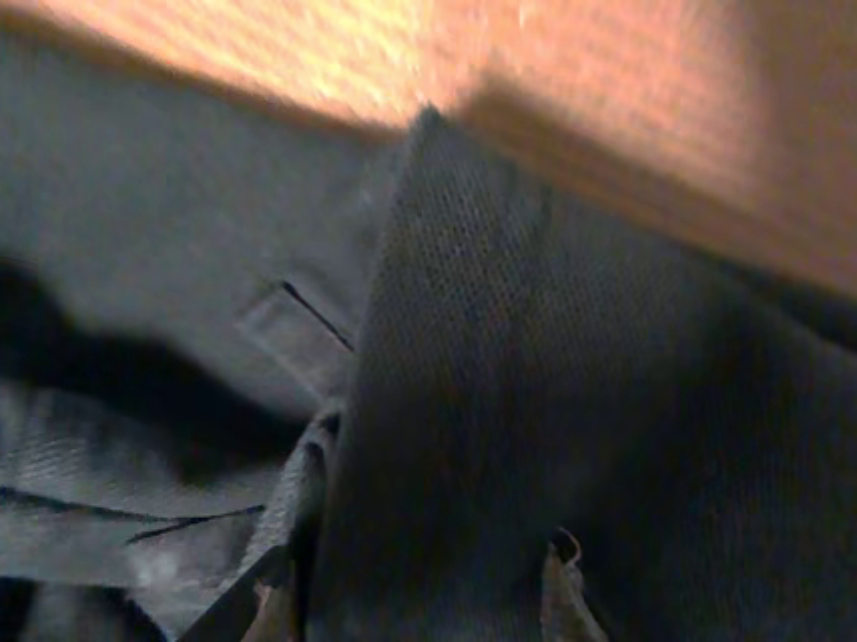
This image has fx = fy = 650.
Relative to the gripper's current aim, how far over and up or down is the black garment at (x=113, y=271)? Round it.
The offset is 2 in to the left and 2 in up.
gripper pushed 3.3 in where it points... still short of the black garment? (Y/N)
N
